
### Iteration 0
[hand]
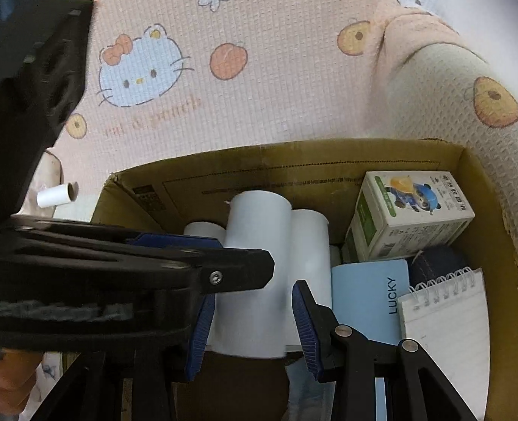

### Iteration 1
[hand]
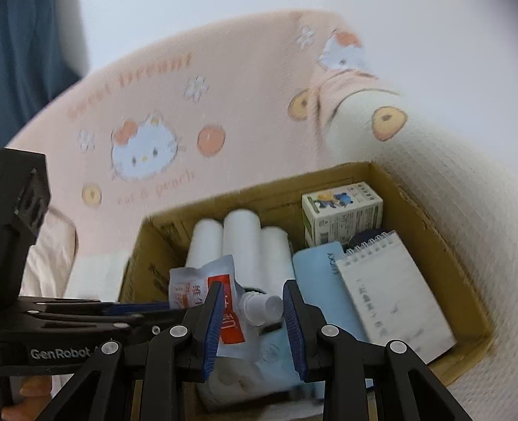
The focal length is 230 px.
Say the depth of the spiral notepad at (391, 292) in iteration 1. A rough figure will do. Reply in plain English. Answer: The spiral notepad at (391, 292) in iteration 1 lies at roughly 18 cm from the camera.
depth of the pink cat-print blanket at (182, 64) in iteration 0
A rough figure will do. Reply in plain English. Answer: As far as I can tell, the pink cat-print blanket at (182, 64) in iteration 0 is 31 cm from the camera.
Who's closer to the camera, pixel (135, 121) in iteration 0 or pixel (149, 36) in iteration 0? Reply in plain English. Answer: Looking at pixel (135, 121) in iteration 0 and pixel (149, 36) in iteration 0, what sits nearer the lens is pixel (149, 36) in iteration 0.
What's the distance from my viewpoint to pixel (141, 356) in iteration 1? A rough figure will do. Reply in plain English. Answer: The depth at pixel (141, 356) in iteration 1 is 6 cm.
